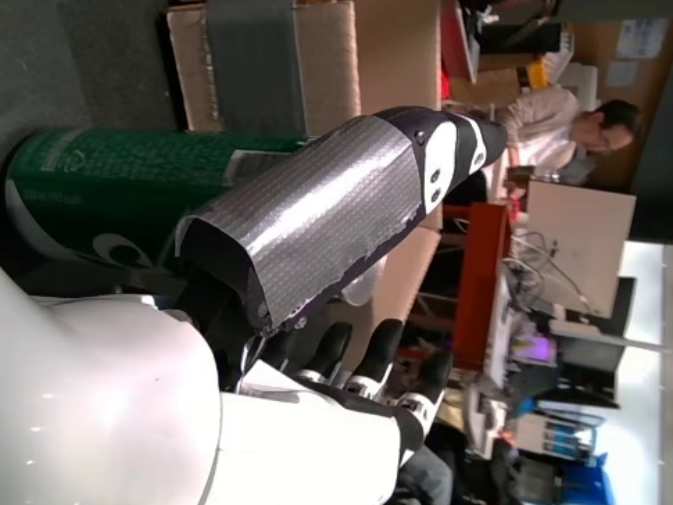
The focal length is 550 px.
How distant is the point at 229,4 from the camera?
242mm

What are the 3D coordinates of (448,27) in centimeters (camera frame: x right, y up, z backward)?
(37.5, 75.4, -177.9)

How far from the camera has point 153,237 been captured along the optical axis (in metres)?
0.177

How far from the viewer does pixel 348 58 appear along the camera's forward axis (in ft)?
0.766

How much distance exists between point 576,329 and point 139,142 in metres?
1.675

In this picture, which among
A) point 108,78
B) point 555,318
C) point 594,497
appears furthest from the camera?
point 594,497

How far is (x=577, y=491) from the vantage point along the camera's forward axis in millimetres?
4075

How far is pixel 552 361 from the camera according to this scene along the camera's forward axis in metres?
1.680

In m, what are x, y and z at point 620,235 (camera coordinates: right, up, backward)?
(0.898, 0.055, -1.707)

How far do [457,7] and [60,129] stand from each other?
1789 mm

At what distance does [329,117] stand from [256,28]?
0.170 feet

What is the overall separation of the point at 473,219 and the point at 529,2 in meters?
1.033

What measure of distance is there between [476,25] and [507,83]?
238.0cm

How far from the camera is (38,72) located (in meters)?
0.200

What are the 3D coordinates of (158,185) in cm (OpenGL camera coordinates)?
(-5.6, 2.1, -17.1)

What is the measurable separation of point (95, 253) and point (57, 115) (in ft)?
0.203

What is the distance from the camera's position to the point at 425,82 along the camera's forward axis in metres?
0.406

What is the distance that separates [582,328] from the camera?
1644 mm

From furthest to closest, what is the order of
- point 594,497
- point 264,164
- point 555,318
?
point 594,497 > point 555,318 > point 264,164

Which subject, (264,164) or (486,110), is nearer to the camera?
(264,164)

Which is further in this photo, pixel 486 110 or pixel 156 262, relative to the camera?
pixel 486 110

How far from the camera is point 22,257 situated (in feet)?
0.669

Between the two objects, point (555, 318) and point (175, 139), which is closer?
point (175, 139)
